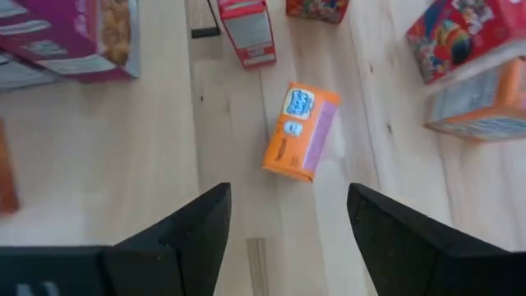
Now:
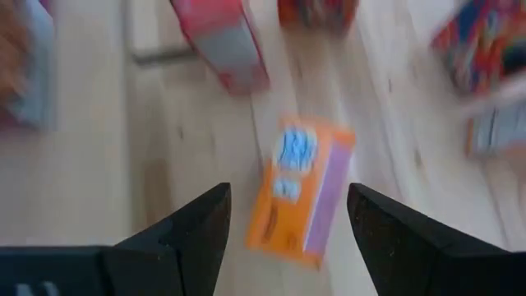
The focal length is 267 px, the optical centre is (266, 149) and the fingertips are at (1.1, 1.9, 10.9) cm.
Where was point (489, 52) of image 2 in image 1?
[444, 45]
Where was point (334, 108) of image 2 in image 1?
[326, 82]
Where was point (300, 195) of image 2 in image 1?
[301, 132]
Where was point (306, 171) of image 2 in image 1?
[306, 117]
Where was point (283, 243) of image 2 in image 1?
[289, 162]
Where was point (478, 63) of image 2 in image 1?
[437, 54]
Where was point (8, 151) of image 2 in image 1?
[113, 96]
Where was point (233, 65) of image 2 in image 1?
[251, 44]
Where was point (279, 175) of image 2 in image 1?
[288, 119]
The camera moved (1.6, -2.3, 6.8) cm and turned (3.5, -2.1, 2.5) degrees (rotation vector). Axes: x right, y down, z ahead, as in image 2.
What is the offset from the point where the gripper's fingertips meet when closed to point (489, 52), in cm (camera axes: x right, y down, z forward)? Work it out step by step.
Same point in image 1: (444, 45)
Lens distortion: small
Without the rotation = (444, 45) rotated by (-3.5, 2.1, -2.5) degrees = (450, 53)
Shift in x = 450 - 489 = -39 px
Pixels from centre = 450 - 266 = 184 px
Depth = (focal length * move right - pixels from centre * move ahead) / shift = (267 * 1.6 - 184 * 6.8) / (-39) = (427.2 - 1251.2) / (-39) = -824 / (-39) = 21.1 cm
Right of the camera ~ 17.9 cm
Down from the camera ~ -7.8 cm
Offset = (right, down, depth) - fingertips = (17.9, -7.8, 21.1) - (1.1, 1.9, 10.9) = (16.8, -9.7, 10.2) cm
Between the fingers? no
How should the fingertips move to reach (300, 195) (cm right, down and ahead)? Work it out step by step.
Same point in image 1: (301, 132)
Lens distortion: small
Without the rotation = (301, 132) rotated by (-3.5, 2.1, -2.5) degrees = (310, 147)
Shift in y = 147 - 195 = -48 px
Pixels from centre = 147 - 149 = -2 px
Depth = (focal length * move down - pixels from centre * move ahead) / shift = (267 * (-2.3) - (-2) * 6.8) / (-48) = (-614.1 - (-13.6)) / (-48) = -600.5 / (-48) = 12.5 cm
Right of the camera = (x - centre x) * depth / focal length = (300 - 266) * 12.5 / 267 = 1.6 cm
Down from the camera = (y - centre y) * depth / focal length = (195 - 149) * 12.5 / 267 = 2.2 cm
Offset = (right, down, depth) - fingertips = (1.6, 2.2, 12.5) - (1.1, 1.9, 10.9) = (0.5, 0.3, 1.6) cm
Between the fingers? maybe
